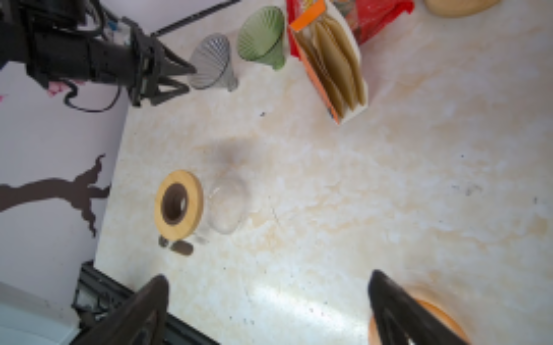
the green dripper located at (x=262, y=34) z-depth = 0.371 meters.
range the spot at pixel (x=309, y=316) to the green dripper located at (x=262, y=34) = 0.455 meters.
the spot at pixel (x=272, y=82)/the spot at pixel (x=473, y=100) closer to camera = The spot at pixel (x=473, y=100).
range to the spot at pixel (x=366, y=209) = 0.305 meters.
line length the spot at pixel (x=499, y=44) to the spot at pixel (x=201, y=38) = 0.595 meters.
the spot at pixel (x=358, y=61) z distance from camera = 0.275 meters.
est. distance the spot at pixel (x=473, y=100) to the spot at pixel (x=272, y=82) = 0.312 meters.
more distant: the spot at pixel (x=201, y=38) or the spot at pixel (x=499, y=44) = The spot at pixel (x=201, y=38).
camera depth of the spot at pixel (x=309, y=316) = 0.316 meters.
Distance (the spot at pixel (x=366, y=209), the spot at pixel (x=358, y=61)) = 0.195 meters.
